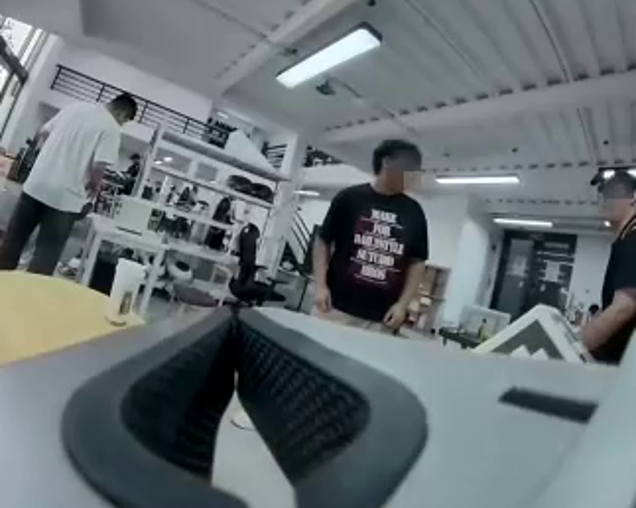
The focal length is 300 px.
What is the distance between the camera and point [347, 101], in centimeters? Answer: 334.7 centimeters.
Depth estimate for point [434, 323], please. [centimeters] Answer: 600.0 centimeters.
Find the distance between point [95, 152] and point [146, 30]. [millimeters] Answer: 1983 millimeters.
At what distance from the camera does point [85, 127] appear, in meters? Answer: 1.313 meters.
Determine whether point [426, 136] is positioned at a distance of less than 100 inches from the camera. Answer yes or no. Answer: No.
